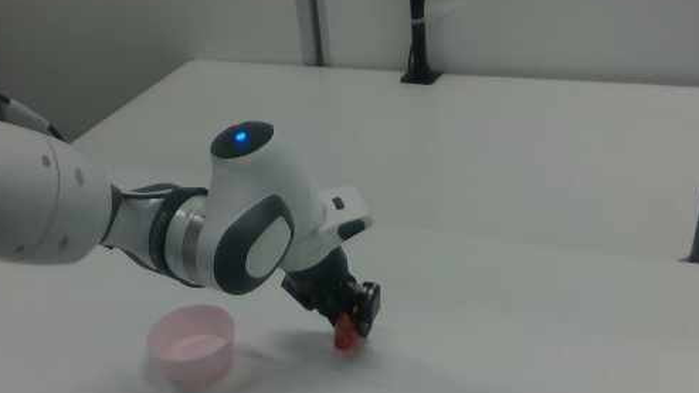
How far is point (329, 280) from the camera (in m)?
1.02
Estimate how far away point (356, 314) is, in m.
1.08
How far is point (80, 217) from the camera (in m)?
0.69
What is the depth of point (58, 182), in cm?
67.9
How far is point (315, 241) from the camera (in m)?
0.96
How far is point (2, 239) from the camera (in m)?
0.66
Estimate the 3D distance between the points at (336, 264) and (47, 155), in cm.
42.5
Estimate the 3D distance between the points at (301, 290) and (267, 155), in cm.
21.6
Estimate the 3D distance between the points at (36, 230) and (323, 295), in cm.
47.5
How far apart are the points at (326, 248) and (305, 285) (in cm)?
6.6
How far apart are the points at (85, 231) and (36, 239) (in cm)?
4.1
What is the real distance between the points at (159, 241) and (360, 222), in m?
0.23
